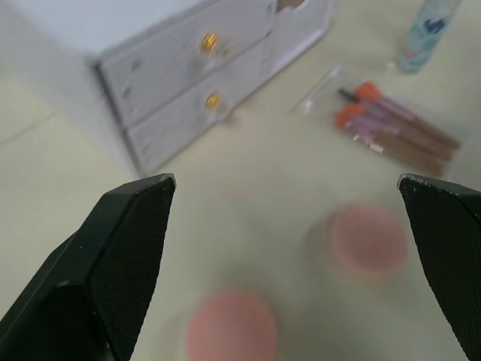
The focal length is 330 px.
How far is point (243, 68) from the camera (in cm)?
28.1
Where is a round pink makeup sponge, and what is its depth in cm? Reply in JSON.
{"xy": [233, 327], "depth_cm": 19.0}
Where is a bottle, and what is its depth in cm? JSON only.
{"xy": [439, 7], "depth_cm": 30.4}
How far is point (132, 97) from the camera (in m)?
0.201
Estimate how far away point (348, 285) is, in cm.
22.0
